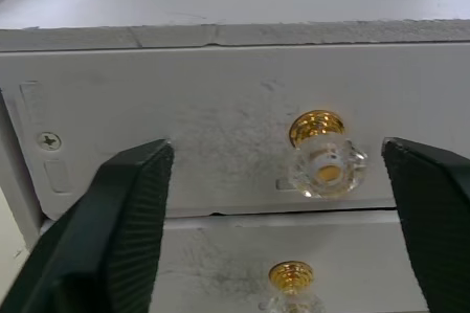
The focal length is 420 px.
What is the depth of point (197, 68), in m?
0.090
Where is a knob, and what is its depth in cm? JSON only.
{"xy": [328, 166], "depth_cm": 9.4}
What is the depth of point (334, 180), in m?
0.095
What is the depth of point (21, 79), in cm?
9.0
